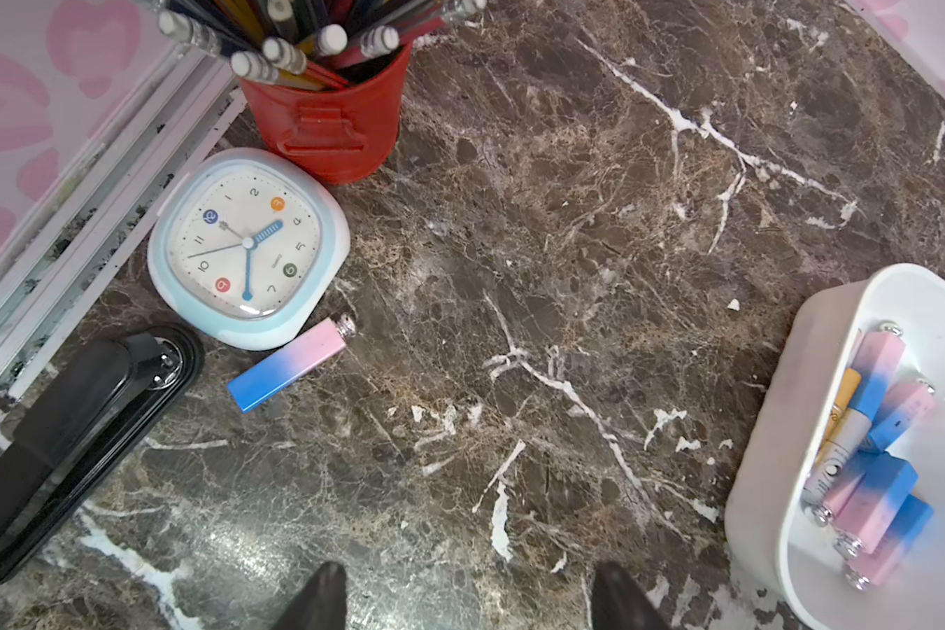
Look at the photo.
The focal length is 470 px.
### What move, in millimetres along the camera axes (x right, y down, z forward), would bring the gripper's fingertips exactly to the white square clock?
(-124, -86, 169)

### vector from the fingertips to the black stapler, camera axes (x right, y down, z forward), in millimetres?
(-190, 2, 126)

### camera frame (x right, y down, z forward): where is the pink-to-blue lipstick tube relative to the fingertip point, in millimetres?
(-108, -26, 184)

